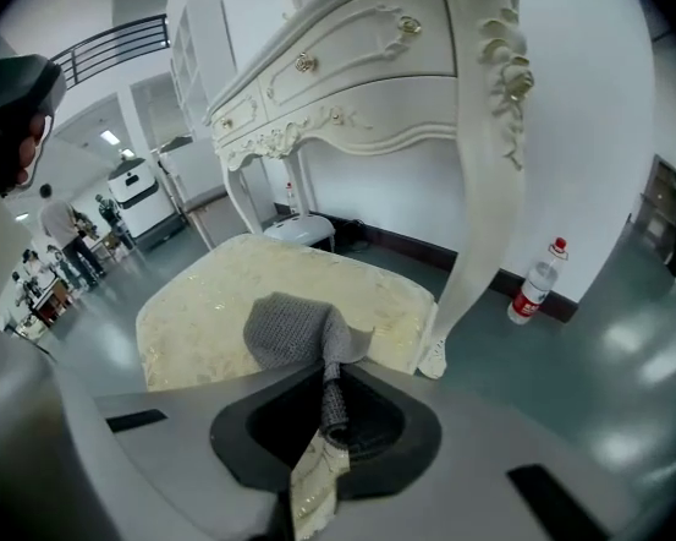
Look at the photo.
Pixel x=471, y=217 closer than 400 mm to the lens? Yep
Where along the depth axis is pixel x=182, y=134, counting from the camera? Use millimeters. 1461
Pixel x=291, y=389 — depth? Use millimeters. 76
Give me the range from the camera to pixel x=435, y=371. Use millimeters. 404
Estimate depth: pixel x=412, y=209. Use millimeters. 706
What's the camera depth reading for pixel x=454, y=280? Use millimeters. 254
